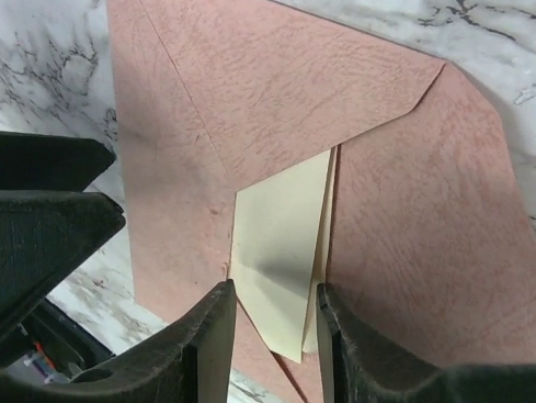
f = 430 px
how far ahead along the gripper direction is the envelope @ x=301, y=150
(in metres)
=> 0.019 metres.
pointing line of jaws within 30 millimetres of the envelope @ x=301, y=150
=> No
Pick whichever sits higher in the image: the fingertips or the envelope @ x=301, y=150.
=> The envelope @ x=301, y=150.
